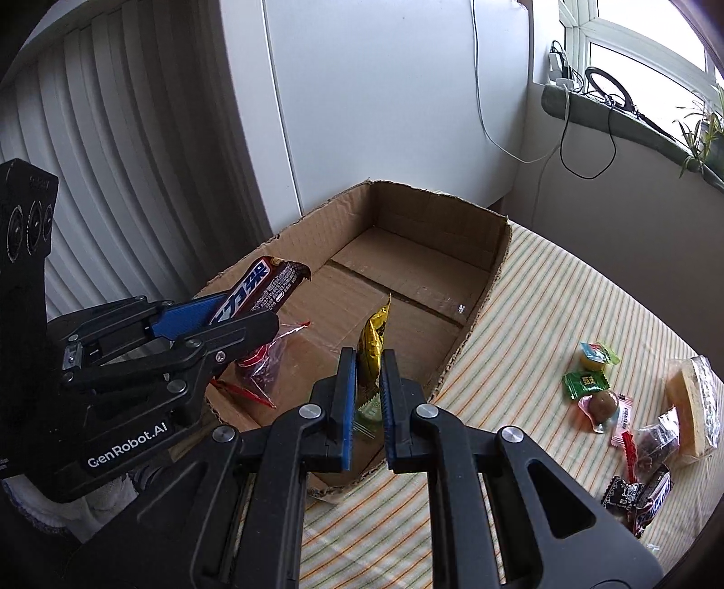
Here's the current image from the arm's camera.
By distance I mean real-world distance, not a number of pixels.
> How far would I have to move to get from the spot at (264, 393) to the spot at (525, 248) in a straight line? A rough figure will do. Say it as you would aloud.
thirty-one centimetres
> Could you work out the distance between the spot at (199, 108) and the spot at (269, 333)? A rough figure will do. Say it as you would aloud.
twenty-nine centimetres
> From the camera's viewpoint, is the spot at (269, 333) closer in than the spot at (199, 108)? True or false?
true
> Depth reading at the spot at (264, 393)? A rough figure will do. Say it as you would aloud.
seventeen centimetres
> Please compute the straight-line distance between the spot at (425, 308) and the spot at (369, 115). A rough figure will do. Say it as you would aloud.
twenty-two centimetres
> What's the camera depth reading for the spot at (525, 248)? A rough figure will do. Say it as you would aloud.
twenty-nine centimetres
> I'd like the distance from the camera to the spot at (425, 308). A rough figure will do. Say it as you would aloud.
twenty-four centimetres
